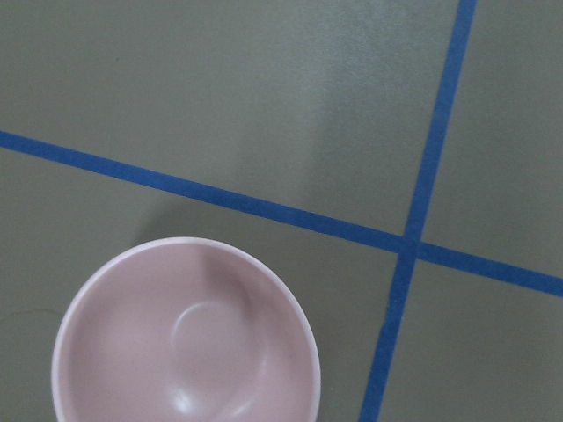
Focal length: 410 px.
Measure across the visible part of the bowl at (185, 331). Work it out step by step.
Actual span ≈ 11.6 cm
Edges: (59, 329), (310, 329)
Span in the image = 310 - 59 = 251 px
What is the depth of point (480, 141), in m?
0.23
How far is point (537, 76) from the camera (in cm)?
23.5
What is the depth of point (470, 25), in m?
0.24
